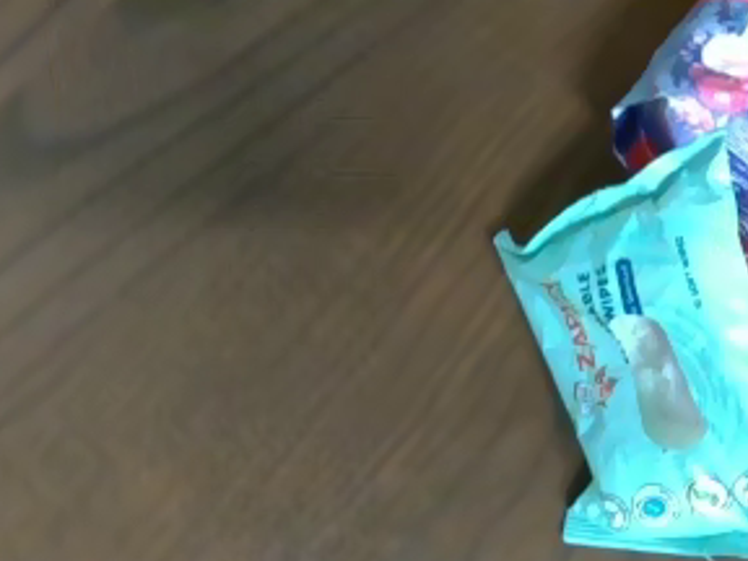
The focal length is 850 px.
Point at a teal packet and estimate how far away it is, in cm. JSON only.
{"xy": [632, 279], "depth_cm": 25.1}
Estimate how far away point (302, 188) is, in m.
0.308
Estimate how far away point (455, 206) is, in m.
0.301
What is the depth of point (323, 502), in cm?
29.2
